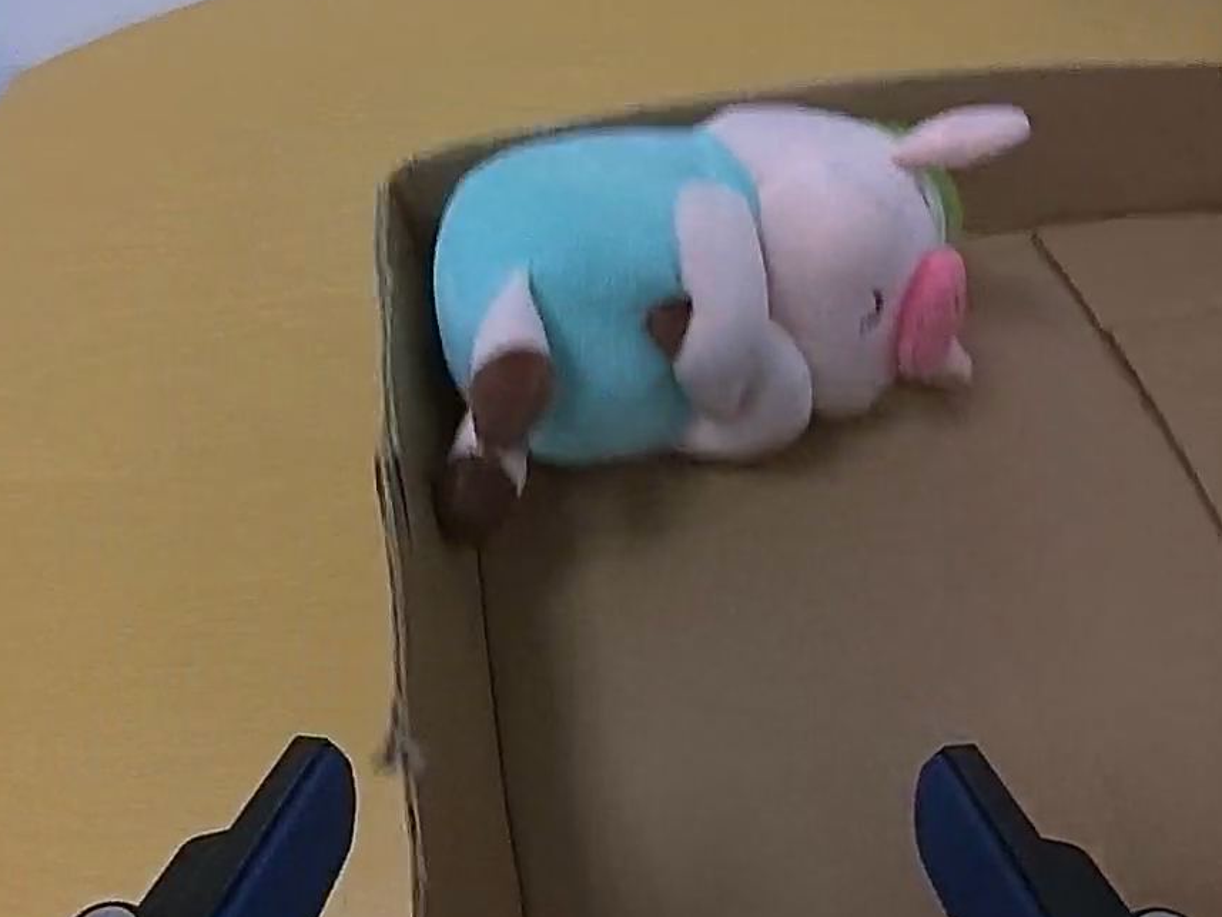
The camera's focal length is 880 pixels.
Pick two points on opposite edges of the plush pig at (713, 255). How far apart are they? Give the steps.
Real size ≈ 10.1 cm
Edge pixels: (675, 128), (772, 451)
Size in pixels = √((772 - 675)² + (451 - 128)²) = 337 px
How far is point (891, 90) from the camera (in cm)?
28.6
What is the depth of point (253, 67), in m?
0.517
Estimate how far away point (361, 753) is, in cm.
24.5
